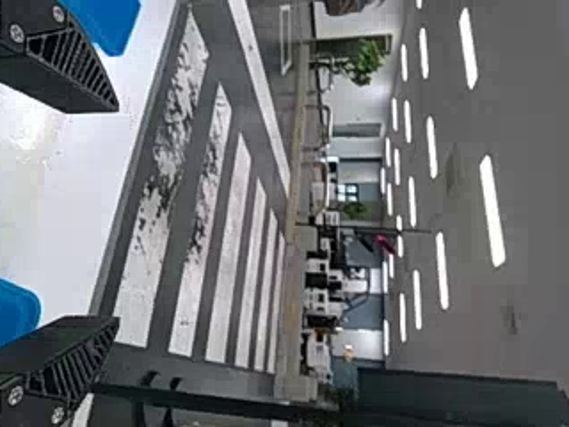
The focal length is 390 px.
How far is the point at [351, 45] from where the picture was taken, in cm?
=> 847.2 cm.
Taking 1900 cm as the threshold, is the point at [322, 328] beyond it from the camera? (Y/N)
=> N.
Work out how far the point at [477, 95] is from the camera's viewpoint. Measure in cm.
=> 490.7 cm.
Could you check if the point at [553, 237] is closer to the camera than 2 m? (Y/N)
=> N.
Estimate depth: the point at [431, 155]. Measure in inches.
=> 245.3 in.
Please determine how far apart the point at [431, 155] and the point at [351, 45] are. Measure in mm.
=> 3646 mm.
